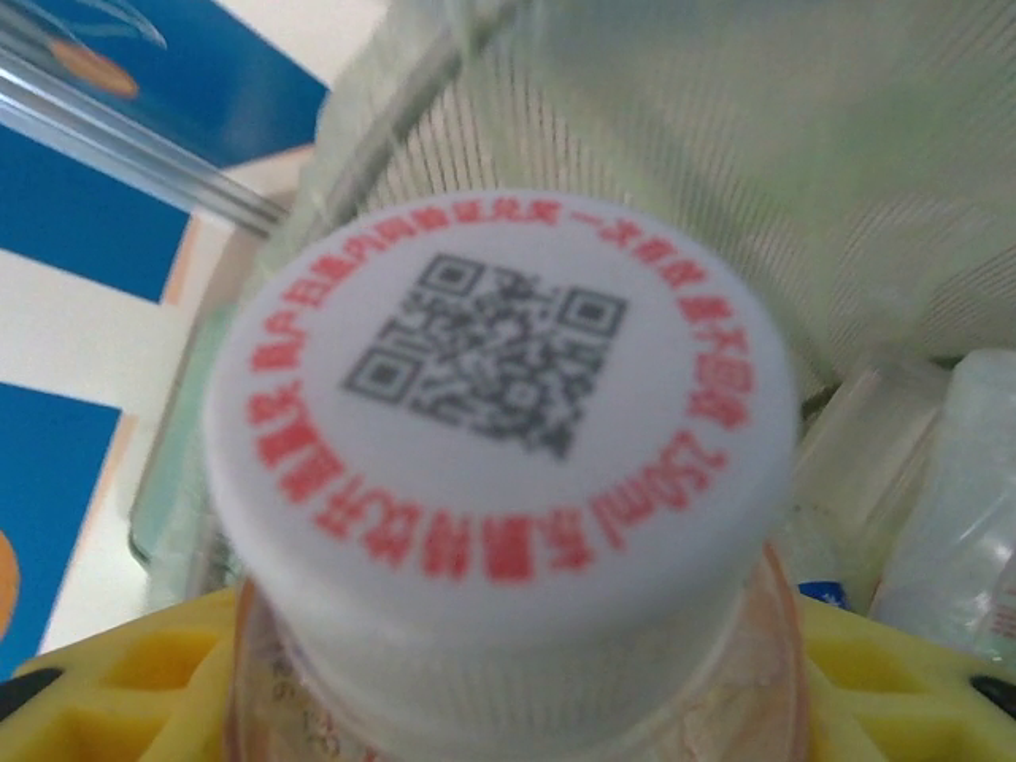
Estimate the white bottle cap's real width, not how big it looks in the image. Answer in cm. Roughly is fine. Number only. 5
Find the distance between the white bottle cap and the camera. Answer in cm. Roughly is fine. Number only. 6
